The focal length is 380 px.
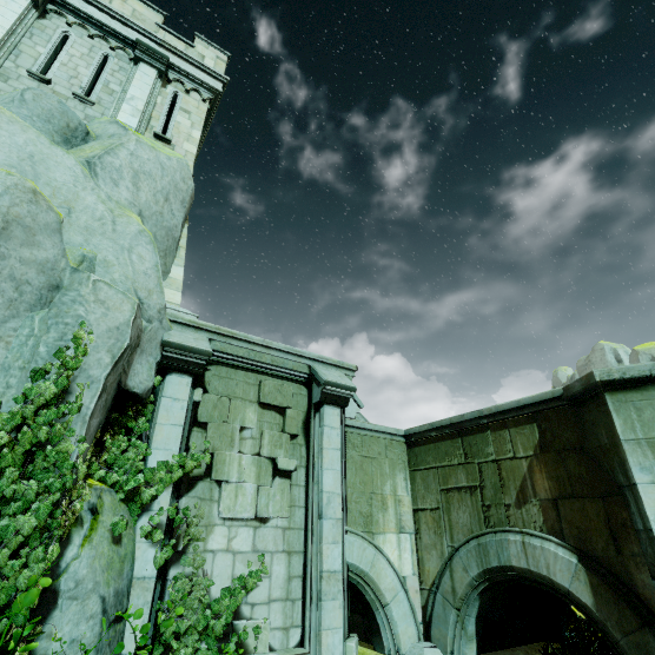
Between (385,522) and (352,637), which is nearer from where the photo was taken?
(352,637)

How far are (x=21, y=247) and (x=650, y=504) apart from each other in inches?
368

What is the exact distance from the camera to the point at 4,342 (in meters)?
4.27

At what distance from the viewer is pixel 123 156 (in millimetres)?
7719

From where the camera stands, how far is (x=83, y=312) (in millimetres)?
4929

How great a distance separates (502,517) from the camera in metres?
7.80

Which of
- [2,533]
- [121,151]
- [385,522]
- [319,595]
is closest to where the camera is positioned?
[2,533]

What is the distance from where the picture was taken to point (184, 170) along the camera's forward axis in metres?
9.20

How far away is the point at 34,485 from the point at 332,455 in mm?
5546

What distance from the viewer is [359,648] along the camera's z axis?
8.32 m

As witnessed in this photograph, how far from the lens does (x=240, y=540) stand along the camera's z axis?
684 centimetres

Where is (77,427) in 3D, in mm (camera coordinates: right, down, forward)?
(-3101, 1234, 4510)

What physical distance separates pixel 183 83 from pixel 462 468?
44.5ft

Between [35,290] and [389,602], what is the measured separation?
892 centimetres

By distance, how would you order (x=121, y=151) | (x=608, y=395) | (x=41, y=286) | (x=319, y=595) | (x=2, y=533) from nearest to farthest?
(x=2, y=533)
(x=41, y=286)
(x=608, y=395)
(x=319, y=595)
(x=121, y=151)

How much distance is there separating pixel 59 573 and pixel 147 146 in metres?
8.14

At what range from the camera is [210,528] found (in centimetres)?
662

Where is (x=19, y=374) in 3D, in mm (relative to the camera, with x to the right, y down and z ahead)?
(-3634, 553, 4281)

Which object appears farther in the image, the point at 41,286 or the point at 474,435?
the point at 474,435

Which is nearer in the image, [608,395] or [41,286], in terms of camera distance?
[41,286]

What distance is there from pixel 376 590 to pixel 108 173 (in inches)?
404

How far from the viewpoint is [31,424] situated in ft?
13.1

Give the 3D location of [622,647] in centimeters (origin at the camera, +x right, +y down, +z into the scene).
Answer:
(436, 476, 570)
